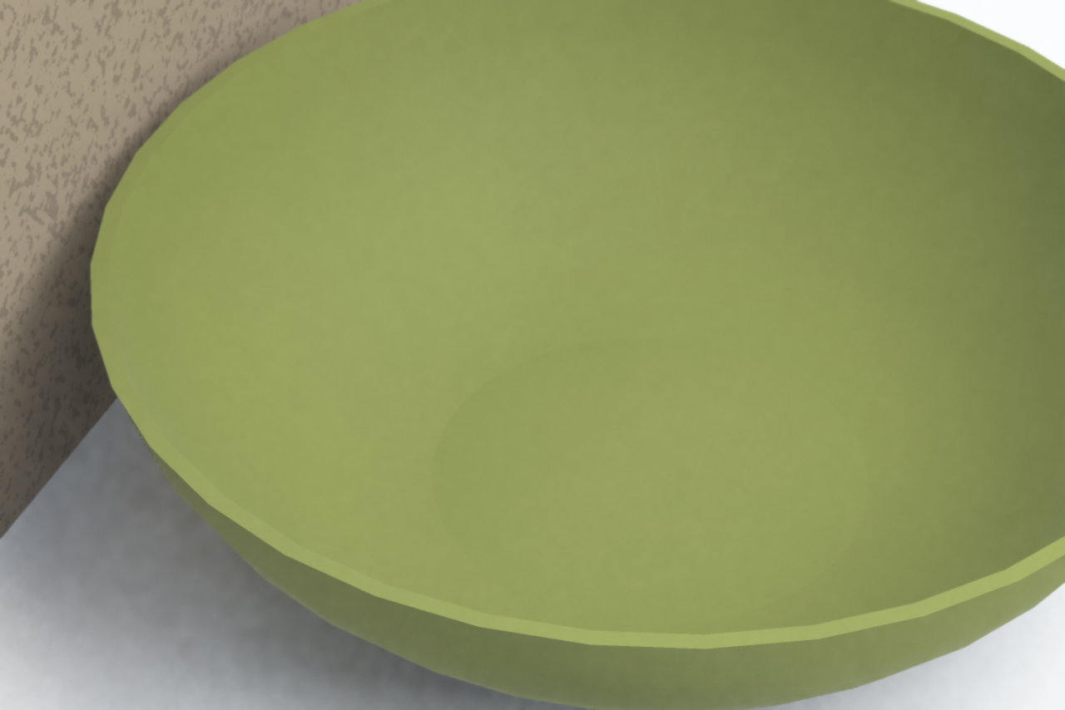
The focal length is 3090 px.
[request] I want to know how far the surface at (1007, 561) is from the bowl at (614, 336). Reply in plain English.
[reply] Roughly 10.1 centimeters in a straight line.
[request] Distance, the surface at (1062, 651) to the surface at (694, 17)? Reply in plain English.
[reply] I'd say 15.0 centimeters.
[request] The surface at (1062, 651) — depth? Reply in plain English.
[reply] 52.9 centimeters, roughly.
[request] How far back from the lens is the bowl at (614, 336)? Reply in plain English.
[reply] Maybe 58.9 centimeters.
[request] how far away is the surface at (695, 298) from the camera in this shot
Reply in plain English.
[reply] Depth: 59.6 centimeters.
